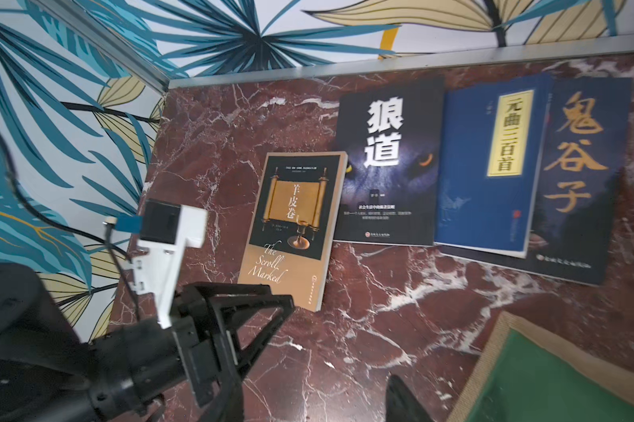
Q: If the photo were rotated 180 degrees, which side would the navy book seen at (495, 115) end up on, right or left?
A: left
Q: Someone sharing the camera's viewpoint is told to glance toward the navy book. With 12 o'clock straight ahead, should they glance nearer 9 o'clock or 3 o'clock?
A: 3 o'clock
